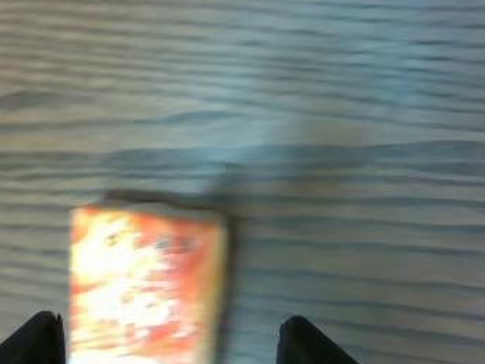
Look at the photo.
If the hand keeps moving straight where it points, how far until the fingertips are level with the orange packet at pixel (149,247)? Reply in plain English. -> Depth-wise, along the approach, the orange packet lies in front of the fingers by 5.6 cm.
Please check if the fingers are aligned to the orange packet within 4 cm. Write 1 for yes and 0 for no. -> 1
